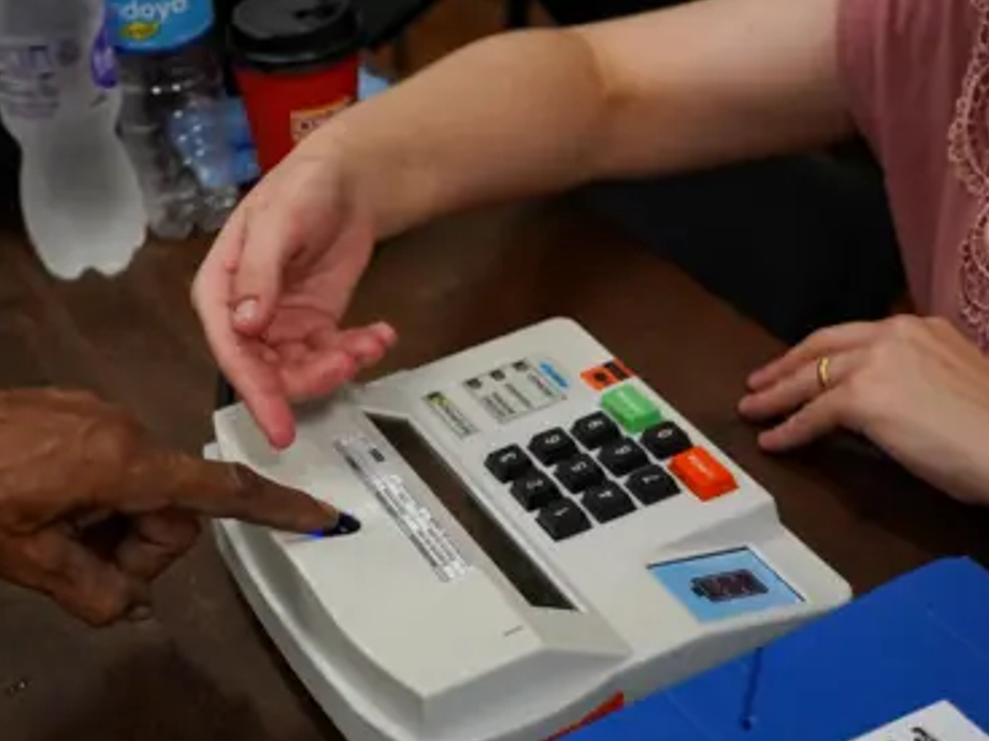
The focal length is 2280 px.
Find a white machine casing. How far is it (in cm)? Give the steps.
Position in the image: (477, 626)
Endpoints: (224, 557), (847, 594)
Size in the image = sqrt((847 - 224)^2 + (594 - 557)^2) = 624 px
True size ≈ 24.8 cm
Depth = focal length * true size / size in the image = 2280 * 24.8 / 624 = 90.6 cm
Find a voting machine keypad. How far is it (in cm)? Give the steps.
Position in the image: (606, 465)
Endpoints: (495, 479), (710, 455)
Size in the image = sqrt((710 - 495)^2 + (479 - 455)^2) = 216 px
True size ≈ 9.1 cm
Depth = focal length * true size / size in the image = 2280 * 9.1 / 216 = 96.1 cm
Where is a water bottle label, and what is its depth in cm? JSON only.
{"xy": [49, 73], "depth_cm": 114.5}
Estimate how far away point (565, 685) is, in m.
0.887
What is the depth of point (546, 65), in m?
1.144
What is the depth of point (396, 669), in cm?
87.9
